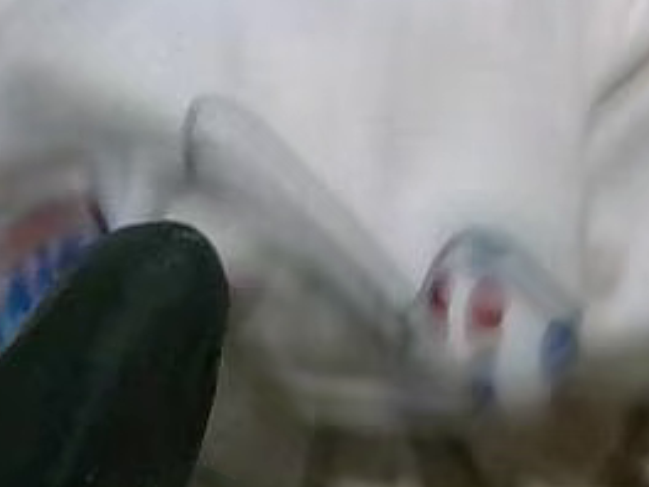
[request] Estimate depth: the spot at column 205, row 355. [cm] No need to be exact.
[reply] 10 cm.
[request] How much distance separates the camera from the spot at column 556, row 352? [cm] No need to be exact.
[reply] 12 cm.
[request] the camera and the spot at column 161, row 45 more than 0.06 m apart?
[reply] Yes.
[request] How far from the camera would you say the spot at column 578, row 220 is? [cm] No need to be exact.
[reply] 12 cm.
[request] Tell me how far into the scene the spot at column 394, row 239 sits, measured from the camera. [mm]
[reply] 112 mm.
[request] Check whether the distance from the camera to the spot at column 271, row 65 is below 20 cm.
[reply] Yes.
